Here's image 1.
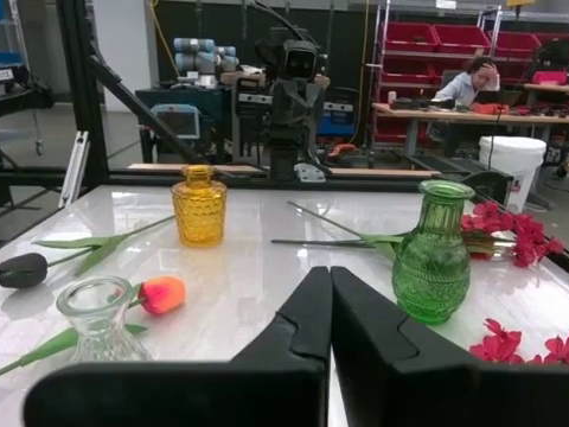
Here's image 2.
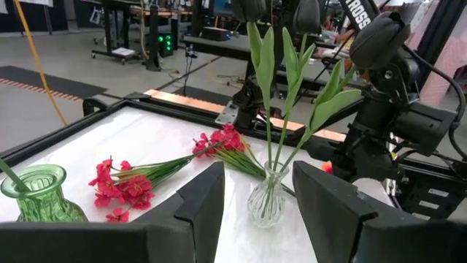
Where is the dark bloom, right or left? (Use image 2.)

right

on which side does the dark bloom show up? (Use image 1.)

left

